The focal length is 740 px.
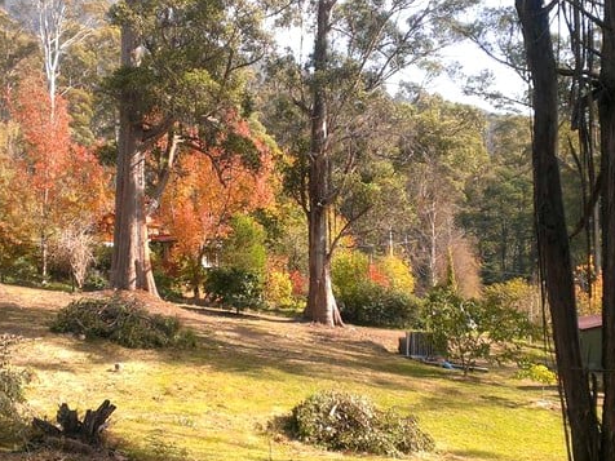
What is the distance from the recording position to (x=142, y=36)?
1811cm

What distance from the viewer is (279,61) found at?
21733mm

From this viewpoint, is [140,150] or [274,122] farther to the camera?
[274,122]

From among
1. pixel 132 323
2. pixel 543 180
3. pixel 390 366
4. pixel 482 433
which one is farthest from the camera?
pixel 390 366

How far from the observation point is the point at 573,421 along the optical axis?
4.85 m

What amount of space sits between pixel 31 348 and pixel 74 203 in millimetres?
14494

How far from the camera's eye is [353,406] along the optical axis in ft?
32.2

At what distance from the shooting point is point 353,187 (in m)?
22.2

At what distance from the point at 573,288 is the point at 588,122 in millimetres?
1091

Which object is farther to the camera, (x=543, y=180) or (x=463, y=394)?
(x=463, y=394)

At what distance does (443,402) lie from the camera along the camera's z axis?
45.6ft

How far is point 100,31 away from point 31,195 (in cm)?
2154

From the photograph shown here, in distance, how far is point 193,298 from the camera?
2728cm

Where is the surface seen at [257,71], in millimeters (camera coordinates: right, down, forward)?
(-1521, -4823, 22729)

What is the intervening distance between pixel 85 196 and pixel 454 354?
588 inches

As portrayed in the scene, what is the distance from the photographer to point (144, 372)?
12.5 m

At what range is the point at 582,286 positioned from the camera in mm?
29957

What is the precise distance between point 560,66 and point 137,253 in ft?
53.4

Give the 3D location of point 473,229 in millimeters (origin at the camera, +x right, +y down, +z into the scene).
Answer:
(11804, -69, 53028)

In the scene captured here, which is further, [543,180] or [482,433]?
[482,433]

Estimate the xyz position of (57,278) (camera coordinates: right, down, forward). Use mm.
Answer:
(-9155, 1751, 26807)

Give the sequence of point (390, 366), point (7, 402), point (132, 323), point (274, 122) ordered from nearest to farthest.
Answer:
point (7, 402)
point (132, 323)
point (390, 366)
point (274, 122)

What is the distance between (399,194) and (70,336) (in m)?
12.1
